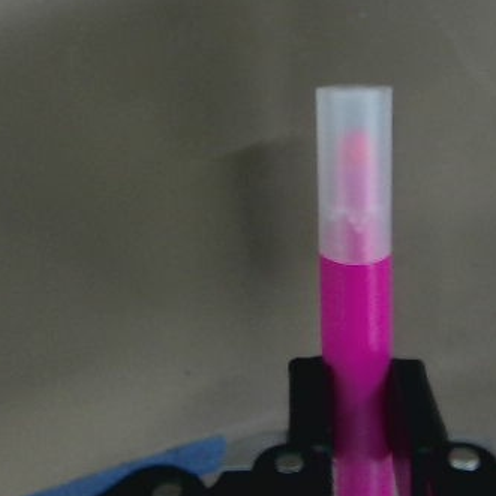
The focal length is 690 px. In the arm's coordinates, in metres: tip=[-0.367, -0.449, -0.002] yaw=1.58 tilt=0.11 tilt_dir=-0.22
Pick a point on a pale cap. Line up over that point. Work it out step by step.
Pale cap: pixel (354, 152)
Where the gripper would land: (355, 401)
Error right in the picture ≈ -0.001 m
Error up in the picture ≈ 0.061 m
Picture right, in the arm's axes = (cos(yaw), sin(yaw)) = (cos(1.58), sin(1.58)) = (-0.009, 1.000)
Picture up, in the arm's axes = (-sin(yaw), cos(yaw)) = (-1.000, -0.009)
Move = error right × picture right + error up × picture up = -0.001 × (-0.009, 1.000) + 0.061 × (-1.000, -0.009) = (-0.061, -0.002) m
Goal = tip + move = (-0.367, -0.449) + (-0.061, -0.002) = (-0.428, -0.451) m
Distance to move = √((-0.061)² + (-0.002)²) = 0.061 m
Lined up already (within 0.02 m)? 0.061 ≥ 0.02, so no
